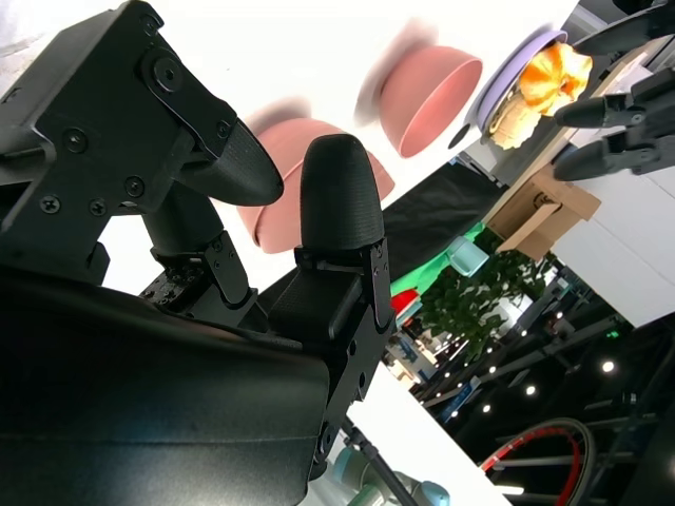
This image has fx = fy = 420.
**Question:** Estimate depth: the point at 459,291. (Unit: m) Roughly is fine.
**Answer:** 3.7

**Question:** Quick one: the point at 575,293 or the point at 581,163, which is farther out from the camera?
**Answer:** point at 575,293

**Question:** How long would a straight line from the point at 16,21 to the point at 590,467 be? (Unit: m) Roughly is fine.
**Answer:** 3.9

